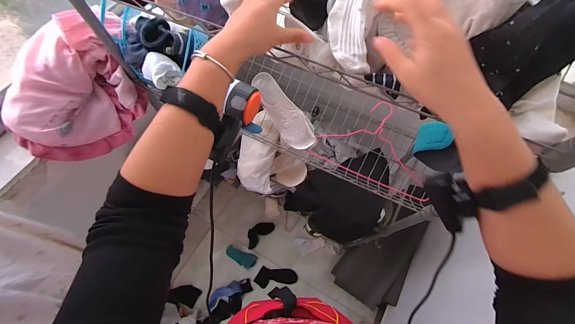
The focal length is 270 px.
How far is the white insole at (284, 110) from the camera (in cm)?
77.4
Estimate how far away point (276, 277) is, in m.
1.448
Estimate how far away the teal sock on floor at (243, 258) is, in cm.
149.5
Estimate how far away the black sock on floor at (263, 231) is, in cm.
154.0
